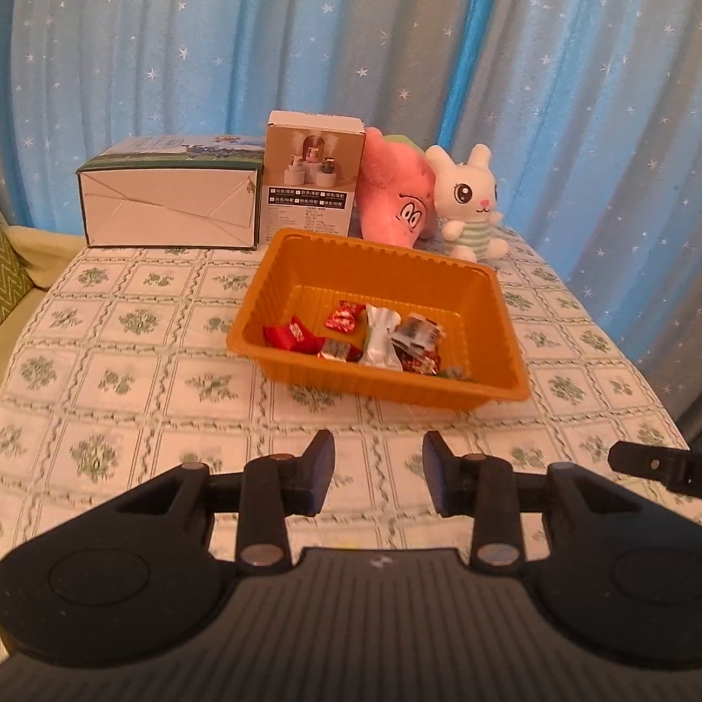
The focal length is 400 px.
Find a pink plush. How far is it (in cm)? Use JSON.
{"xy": [397, 200], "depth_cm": 57.4}
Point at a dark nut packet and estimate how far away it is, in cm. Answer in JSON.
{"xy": [418, 333], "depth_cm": 41.5}
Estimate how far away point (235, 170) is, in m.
0.471
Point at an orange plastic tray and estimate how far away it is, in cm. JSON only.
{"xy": [379, 258], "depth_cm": 48.3}
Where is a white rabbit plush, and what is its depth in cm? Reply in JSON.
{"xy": [470, 200], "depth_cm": 55.7}
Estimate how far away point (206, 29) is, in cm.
58.4
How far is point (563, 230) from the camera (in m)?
0.868
